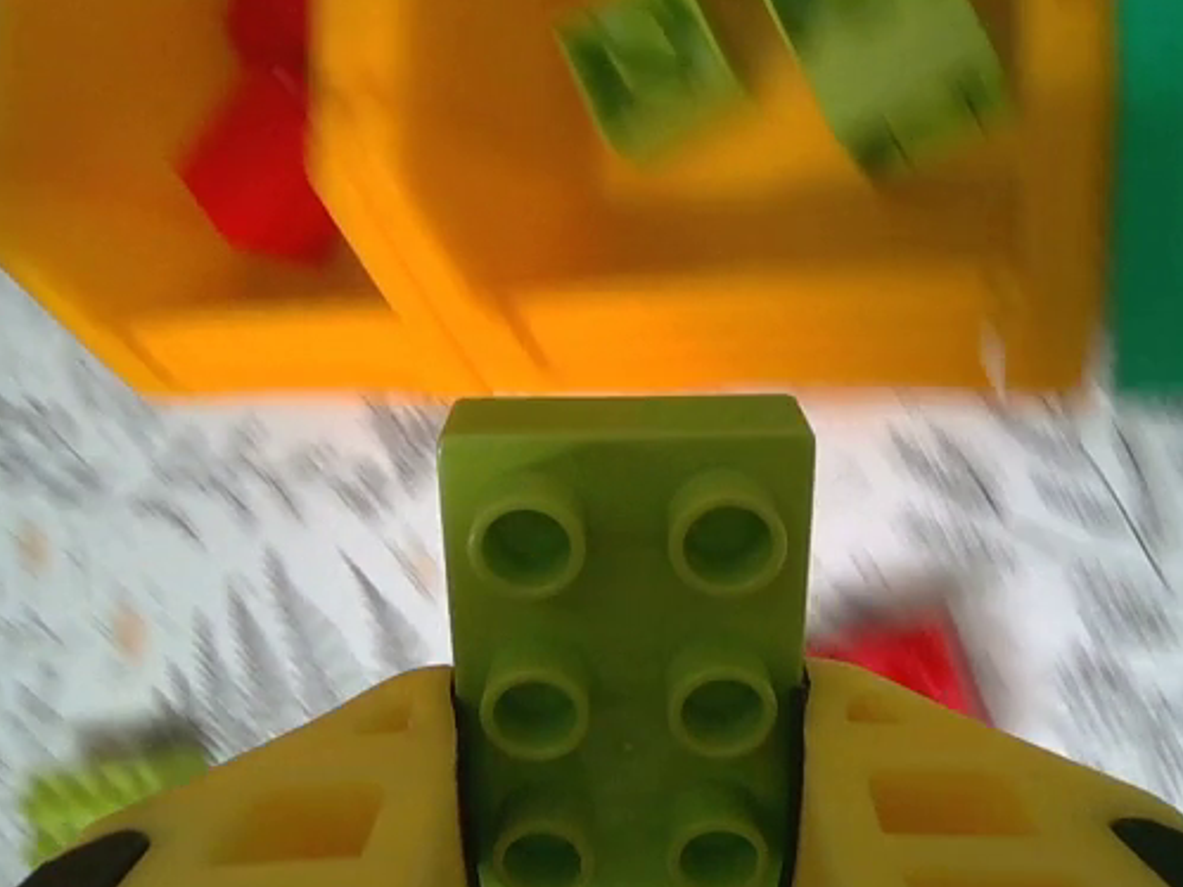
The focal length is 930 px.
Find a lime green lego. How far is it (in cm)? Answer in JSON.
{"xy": [624, 534], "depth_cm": 7.9}
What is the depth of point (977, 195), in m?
0.19
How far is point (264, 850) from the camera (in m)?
0.07
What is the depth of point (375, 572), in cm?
26.0
